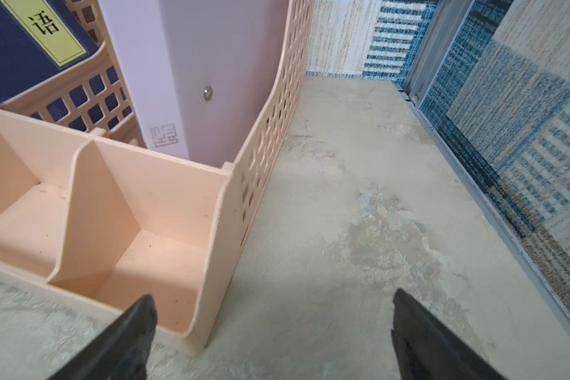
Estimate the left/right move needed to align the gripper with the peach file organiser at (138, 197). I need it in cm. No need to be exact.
Left by 9 cm
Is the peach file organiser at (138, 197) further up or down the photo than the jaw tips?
Up
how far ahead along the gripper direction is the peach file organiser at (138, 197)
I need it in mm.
79 mm
